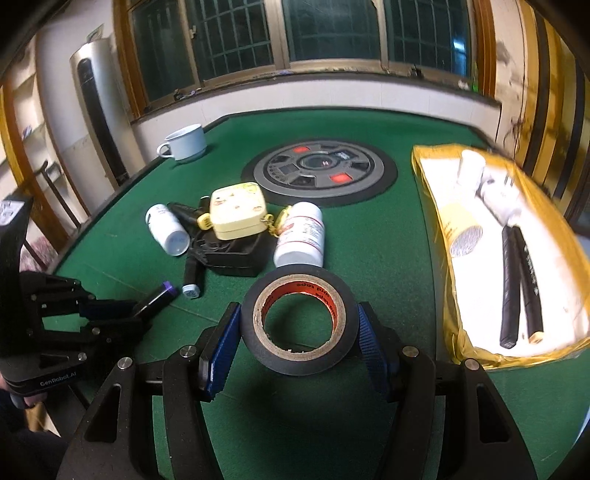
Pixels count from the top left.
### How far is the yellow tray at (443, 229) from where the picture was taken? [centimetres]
14.0 centimetres

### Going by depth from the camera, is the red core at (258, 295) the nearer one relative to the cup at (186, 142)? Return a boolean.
true

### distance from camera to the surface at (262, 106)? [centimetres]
120.2 centimetres

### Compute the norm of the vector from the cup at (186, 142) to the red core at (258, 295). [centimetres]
39.6 centimetres

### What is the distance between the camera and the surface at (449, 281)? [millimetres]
115 millimetres

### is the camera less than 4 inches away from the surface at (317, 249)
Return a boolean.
false

